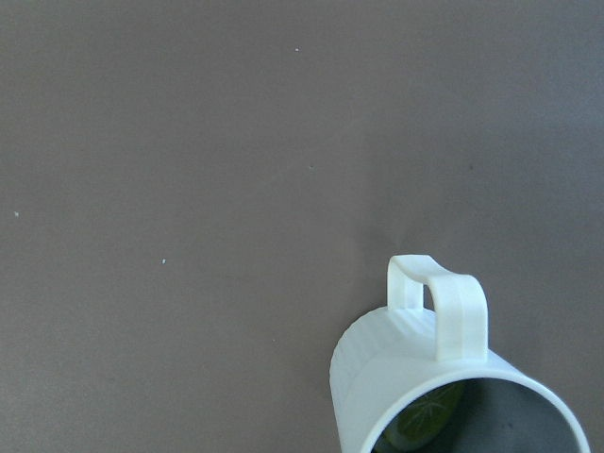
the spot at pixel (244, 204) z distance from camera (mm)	230
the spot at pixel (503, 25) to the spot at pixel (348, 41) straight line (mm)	81
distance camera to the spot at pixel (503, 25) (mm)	227
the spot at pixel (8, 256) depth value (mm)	227
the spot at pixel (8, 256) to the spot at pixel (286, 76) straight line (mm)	171
